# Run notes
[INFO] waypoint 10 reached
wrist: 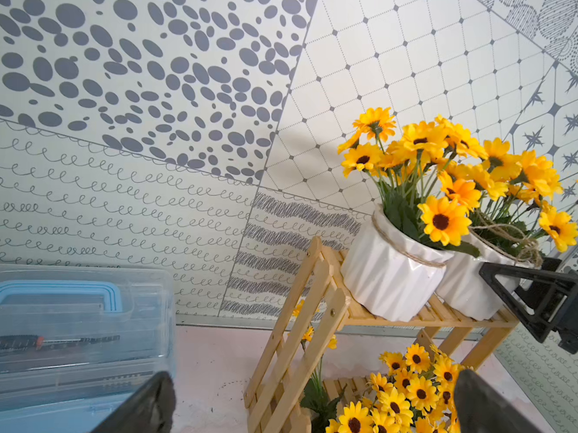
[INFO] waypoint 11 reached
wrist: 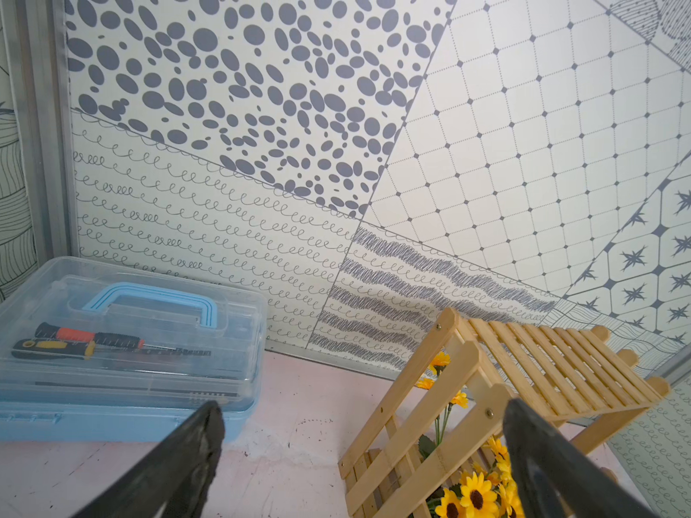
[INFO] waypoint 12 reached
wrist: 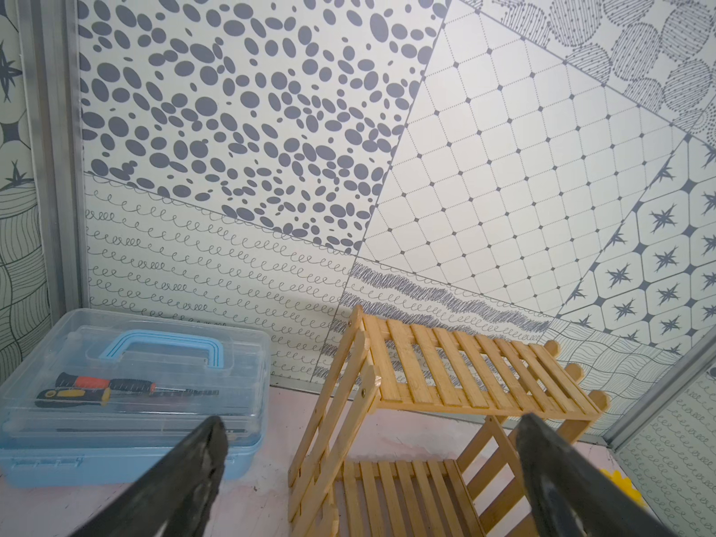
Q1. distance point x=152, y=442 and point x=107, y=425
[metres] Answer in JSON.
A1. {"value_m": 0.049}

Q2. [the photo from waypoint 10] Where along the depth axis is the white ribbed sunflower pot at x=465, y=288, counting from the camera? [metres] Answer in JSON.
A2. {"value_m": 0.312}

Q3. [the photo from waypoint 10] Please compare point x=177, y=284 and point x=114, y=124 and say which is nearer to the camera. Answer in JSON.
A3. {"value": "point x=114, y=124"}

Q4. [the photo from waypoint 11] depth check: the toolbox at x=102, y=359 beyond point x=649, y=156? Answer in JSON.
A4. {"value": false}

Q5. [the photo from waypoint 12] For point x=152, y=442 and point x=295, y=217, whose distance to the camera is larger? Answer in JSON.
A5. {"value": "point x=295, y=217"}

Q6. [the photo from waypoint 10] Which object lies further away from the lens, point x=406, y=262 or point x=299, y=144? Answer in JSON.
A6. {"value": "point x=299, y=144"}

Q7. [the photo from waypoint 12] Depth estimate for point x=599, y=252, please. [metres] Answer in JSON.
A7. {"value_m": 0.514}

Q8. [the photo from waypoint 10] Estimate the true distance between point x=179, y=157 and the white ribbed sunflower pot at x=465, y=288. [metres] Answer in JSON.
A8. {"value_m": 0.398}

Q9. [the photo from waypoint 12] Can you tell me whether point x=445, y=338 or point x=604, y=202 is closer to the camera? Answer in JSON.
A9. {"value": "point x=445, y=338"}

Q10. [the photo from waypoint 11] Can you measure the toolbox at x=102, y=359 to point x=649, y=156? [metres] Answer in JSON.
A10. {"value_m": 0.751}

